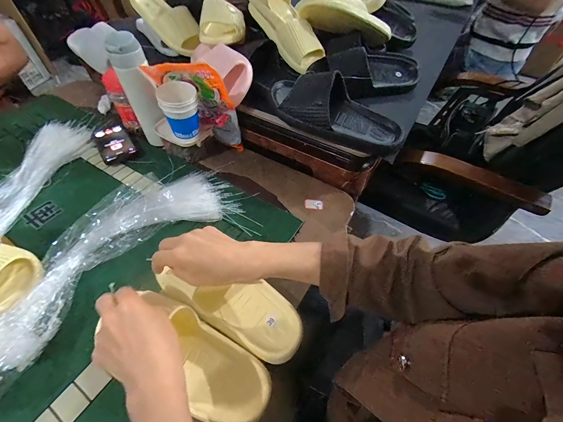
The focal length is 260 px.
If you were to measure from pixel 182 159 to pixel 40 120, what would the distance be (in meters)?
0.469

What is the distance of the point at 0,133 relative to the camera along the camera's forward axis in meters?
0.676

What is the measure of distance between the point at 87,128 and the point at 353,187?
678 millimetres

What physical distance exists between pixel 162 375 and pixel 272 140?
47.7 centimetres

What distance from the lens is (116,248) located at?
444 mm

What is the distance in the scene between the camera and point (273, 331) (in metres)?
0.363

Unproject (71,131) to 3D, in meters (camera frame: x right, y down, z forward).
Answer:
(-0.518, -0.195, 0.637)

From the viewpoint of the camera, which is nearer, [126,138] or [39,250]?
[39,250]

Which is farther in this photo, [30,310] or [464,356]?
[30,310]

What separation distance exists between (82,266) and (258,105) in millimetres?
444

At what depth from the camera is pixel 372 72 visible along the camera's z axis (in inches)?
22.38

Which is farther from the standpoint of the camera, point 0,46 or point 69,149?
point 0,46

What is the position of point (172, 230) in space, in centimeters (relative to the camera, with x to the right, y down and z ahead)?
(-20.2, 3.6, 47.8)

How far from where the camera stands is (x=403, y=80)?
587 mm

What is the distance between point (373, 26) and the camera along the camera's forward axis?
625 millimetres

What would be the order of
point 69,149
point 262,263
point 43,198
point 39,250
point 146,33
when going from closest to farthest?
point 262,263, point 39,250, point 43,198, point 69,149, point 146,33

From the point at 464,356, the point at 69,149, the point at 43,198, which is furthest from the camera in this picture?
the point at 69,149

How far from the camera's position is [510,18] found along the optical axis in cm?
101.2

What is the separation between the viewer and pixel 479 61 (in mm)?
1085

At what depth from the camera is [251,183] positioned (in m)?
0.565

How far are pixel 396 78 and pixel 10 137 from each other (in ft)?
3.219

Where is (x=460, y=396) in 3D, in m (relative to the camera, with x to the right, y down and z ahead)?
(0.152, 0.159, 0.220)

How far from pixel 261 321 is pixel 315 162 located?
1.114 ft
